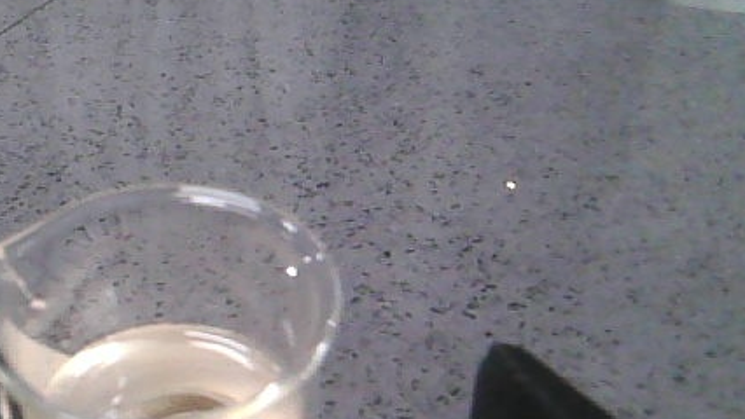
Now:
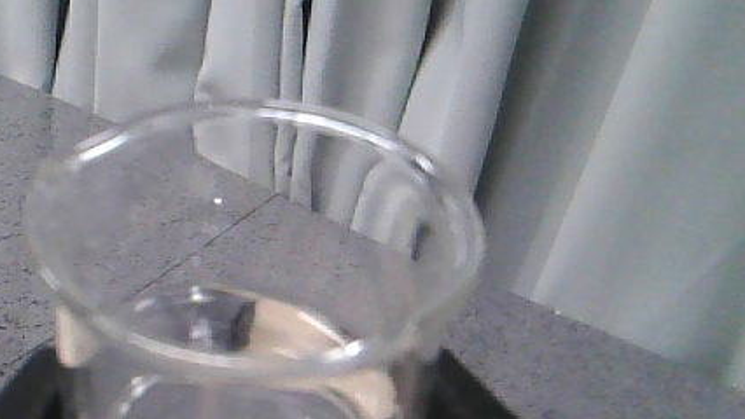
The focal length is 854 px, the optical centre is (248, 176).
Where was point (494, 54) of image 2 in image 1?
out of view
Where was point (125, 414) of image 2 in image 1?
moved
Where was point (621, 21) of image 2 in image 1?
out of view
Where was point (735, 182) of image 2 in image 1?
out of view
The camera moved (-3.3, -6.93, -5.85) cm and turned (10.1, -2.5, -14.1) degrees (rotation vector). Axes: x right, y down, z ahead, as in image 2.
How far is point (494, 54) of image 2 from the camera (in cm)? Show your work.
Match in image 1: out of view, so can't triangulate
Depth ~ 47.7 cm
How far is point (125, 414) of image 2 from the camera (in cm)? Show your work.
Match in image 1: it moved, so can't triangulate
Depth ~ 7.2 cm
